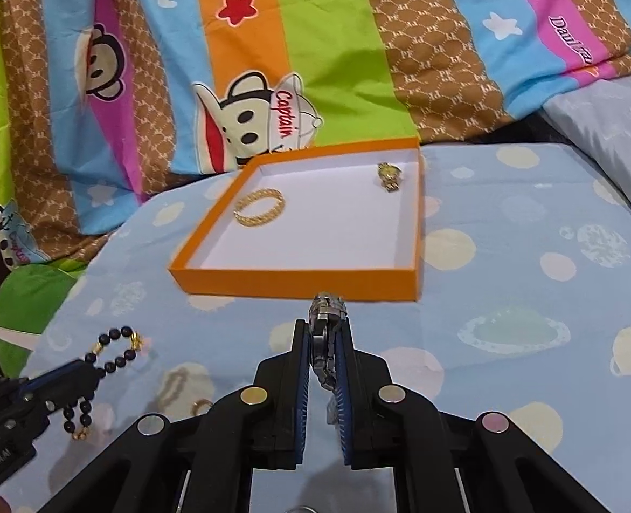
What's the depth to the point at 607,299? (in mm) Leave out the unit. 164
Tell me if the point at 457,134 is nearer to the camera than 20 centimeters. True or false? false
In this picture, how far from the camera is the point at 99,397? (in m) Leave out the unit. 0.230
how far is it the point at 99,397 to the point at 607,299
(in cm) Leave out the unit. 40.9
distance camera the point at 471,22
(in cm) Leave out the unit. 38.7
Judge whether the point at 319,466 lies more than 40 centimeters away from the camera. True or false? false
